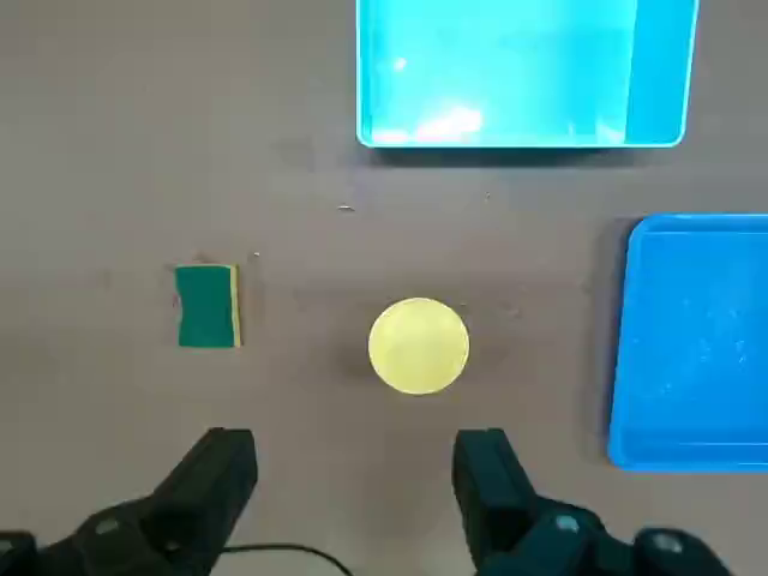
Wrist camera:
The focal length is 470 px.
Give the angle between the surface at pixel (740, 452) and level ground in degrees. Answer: 55
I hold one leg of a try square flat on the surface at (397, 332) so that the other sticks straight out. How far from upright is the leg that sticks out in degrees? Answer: 1
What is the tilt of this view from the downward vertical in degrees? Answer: 11
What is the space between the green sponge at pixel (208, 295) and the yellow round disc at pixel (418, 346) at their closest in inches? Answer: 6.6
